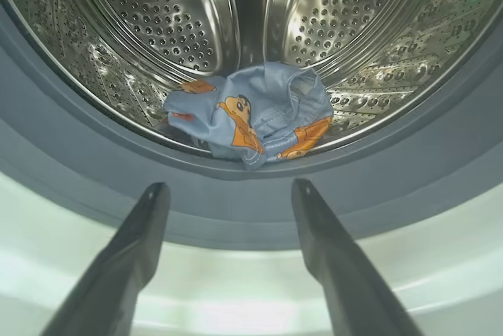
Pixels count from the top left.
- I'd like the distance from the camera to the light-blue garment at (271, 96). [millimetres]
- 228 millimetres
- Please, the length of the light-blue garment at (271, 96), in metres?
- 0.108 metres
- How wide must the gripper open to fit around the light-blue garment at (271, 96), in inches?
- 2.9 inches
